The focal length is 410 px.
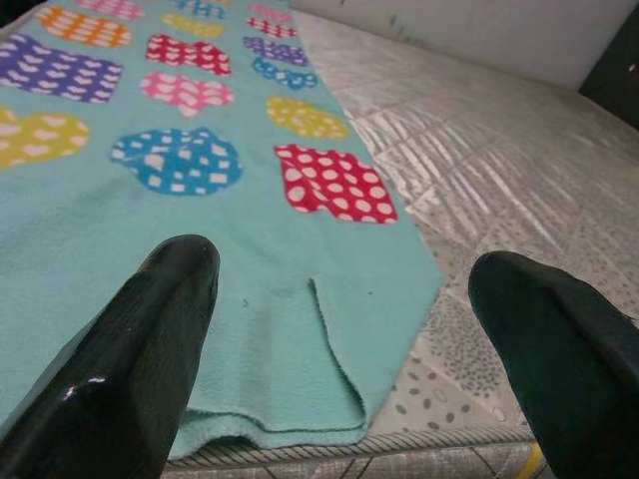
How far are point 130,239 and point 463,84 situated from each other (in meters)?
1.112

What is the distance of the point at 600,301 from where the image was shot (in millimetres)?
71

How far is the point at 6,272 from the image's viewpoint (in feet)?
0.847

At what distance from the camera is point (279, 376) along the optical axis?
25.8 centimetres

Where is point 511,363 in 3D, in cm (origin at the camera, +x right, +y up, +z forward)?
(4.0, -2.7, 8.6)

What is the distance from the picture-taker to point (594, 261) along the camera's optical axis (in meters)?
0.531

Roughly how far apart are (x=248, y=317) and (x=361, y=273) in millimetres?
122

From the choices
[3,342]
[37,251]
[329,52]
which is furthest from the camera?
[329,52]

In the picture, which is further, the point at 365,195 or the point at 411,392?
the point at 365,195

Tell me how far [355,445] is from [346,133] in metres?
0.471

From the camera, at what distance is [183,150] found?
1.403ft

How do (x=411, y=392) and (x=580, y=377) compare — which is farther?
(x=411, y=392)

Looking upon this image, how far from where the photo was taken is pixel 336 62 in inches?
36.71

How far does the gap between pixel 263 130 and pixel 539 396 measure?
1.659 feet

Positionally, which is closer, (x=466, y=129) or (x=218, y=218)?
(x=218, y=218)

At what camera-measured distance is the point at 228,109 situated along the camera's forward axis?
552mm

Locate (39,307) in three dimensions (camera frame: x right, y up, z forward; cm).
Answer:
(-17.4, -4.2, 24.7)

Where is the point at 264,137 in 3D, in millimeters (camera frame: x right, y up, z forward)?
(-77, 131, 521)

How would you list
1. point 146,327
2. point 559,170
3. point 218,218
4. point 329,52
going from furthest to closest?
point 329,52, point 559,170, point 218,218, point 146,327

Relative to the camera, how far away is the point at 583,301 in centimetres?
7.1

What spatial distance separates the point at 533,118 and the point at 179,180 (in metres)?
1.032

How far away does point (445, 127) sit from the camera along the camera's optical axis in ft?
2.587

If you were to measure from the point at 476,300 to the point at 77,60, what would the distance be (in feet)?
2.001
